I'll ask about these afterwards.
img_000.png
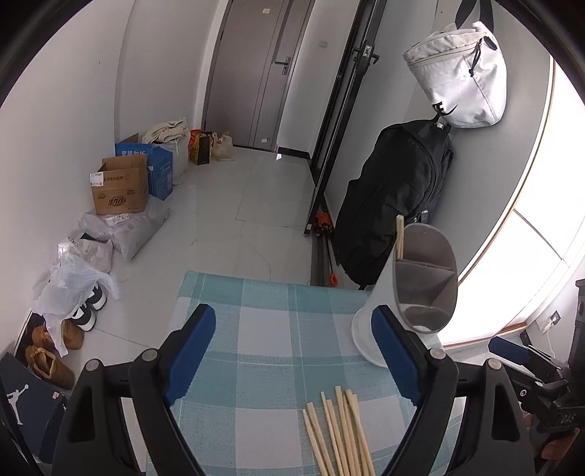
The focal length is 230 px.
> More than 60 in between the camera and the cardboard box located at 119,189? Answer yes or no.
no
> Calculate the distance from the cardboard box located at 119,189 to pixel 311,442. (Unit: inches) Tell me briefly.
approx 41.6 in
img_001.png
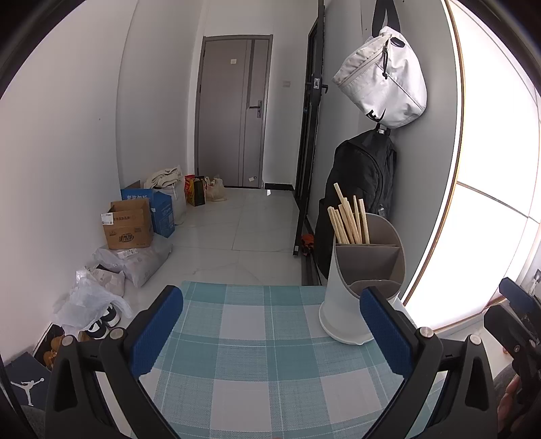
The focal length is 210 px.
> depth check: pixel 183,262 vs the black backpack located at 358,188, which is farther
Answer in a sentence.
I think pixel 183,262.
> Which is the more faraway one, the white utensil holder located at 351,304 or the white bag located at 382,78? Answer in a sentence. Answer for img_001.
I'd go with the white bag.
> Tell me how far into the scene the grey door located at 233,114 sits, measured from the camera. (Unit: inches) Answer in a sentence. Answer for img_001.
The depth is 84.1 in.
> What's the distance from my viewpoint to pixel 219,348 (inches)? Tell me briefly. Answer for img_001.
Somewhere near 10.2 in.
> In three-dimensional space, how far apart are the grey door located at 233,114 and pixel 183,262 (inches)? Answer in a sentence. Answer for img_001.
I get 72.8 in.
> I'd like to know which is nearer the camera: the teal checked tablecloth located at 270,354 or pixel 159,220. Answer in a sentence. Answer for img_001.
The teal checked tablecloth located at 270,354 is in front.
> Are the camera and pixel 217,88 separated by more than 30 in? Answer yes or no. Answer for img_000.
yes
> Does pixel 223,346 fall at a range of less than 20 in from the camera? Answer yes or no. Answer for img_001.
yes
